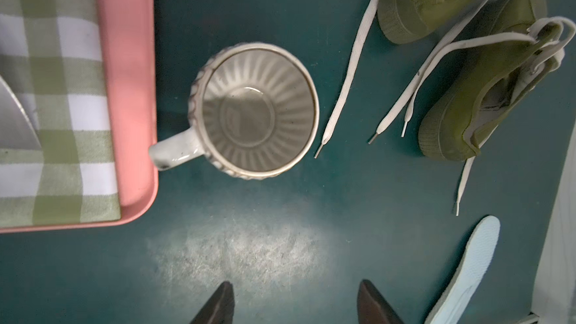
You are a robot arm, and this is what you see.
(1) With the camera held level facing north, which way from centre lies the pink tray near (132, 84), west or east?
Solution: west
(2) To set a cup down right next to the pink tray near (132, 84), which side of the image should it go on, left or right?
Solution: left
